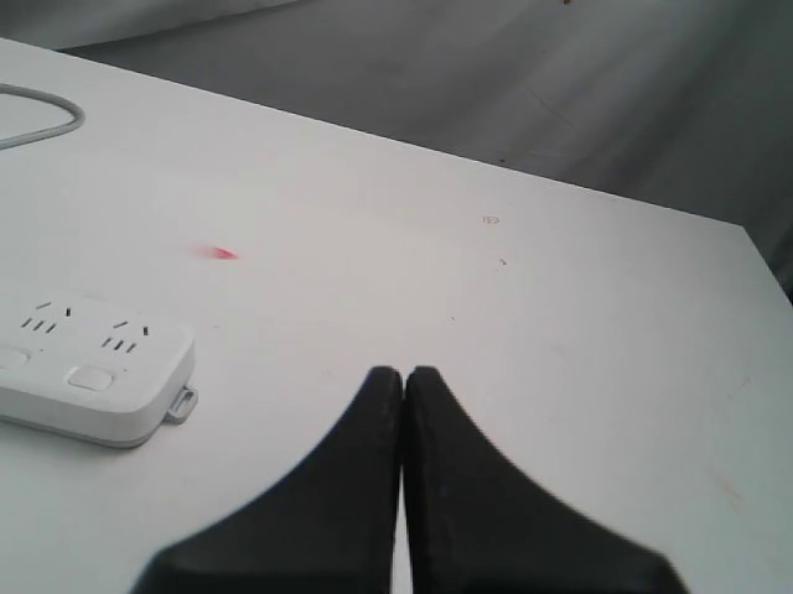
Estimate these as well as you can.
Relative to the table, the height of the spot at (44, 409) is 2 centimetres.
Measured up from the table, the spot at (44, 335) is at 3 centimetres.
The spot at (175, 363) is 3 centimetres above the table.
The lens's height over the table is 26 centimetres.
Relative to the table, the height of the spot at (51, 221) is 0 centimetres.
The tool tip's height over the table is 16 centimetres.
